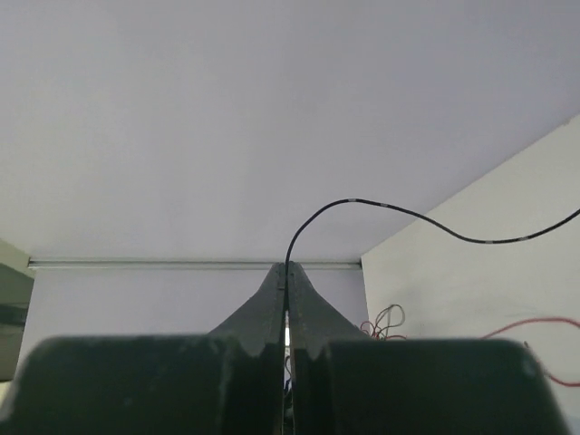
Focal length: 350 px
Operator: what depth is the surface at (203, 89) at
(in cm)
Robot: Estimated at 40cm.
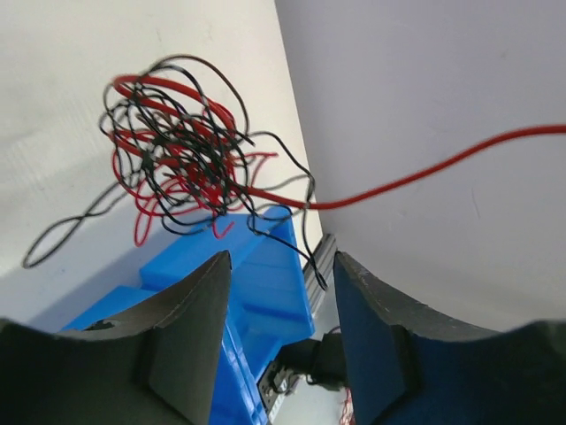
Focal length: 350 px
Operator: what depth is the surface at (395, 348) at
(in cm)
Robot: Estimated at 7cm.
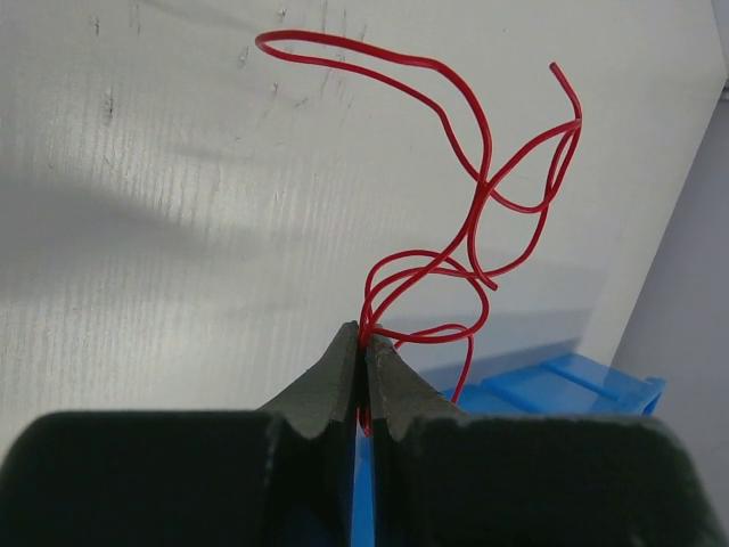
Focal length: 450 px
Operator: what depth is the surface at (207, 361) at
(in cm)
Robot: Estimated at 19cm.
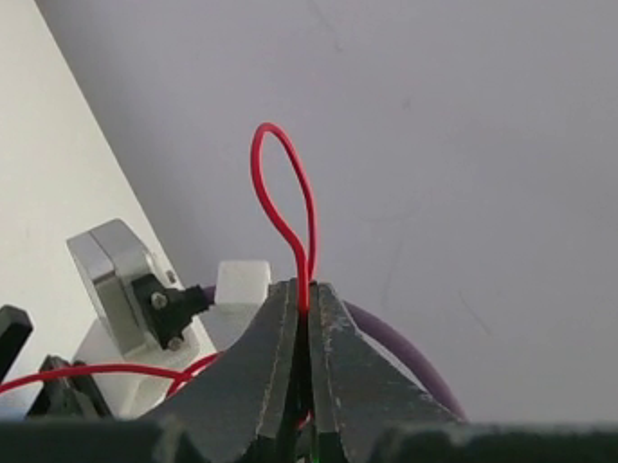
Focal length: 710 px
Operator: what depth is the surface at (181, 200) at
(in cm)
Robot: Estimated at 90cm.
